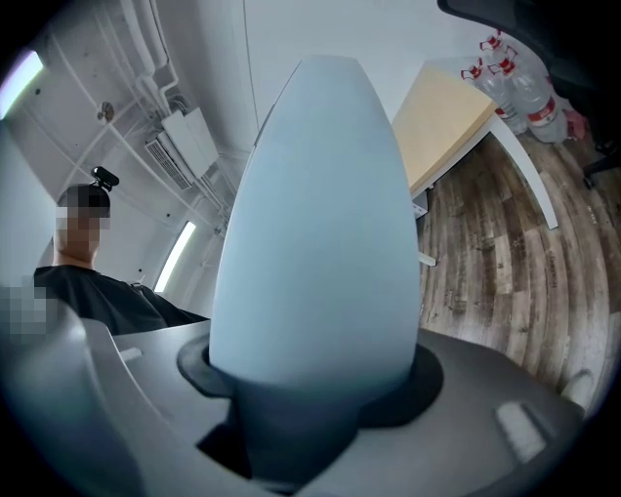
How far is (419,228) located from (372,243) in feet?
6.85

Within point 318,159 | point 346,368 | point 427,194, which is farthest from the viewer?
point 427,194

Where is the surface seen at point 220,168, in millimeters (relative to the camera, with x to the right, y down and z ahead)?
(-1888, -1673, 2575)

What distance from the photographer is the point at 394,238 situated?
6.6cm

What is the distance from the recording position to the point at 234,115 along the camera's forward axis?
57.31 inches

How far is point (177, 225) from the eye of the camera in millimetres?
2232

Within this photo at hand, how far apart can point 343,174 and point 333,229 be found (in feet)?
0.11

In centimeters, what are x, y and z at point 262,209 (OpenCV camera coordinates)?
(-2.3, -1.8, 6.6)

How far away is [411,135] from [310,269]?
1083 millimetres

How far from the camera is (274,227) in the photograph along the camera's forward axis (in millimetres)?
64

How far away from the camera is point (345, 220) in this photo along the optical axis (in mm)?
66

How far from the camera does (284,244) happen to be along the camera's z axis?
0.06 m

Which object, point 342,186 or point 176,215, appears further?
point 176,215

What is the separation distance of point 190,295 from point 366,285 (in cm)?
420.7

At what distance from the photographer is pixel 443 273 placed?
3.534ft

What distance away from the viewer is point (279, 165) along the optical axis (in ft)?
0.24

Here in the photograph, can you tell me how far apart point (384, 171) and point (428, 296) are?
5.249 ft

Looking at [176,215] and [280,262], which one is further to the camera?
[176,215]

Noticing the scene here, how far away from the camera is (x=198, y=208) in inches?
102.54

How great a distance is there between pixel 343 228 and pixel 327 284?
0.083 ft

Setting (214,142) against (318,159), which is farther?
(214,142)

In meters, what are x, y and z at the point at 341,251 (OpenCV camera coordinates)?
(0.013, 0.001, 0.063)

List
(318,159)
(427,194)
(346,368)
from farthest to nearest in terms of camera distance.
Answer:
(427,194) → (318,159) → (346,368)
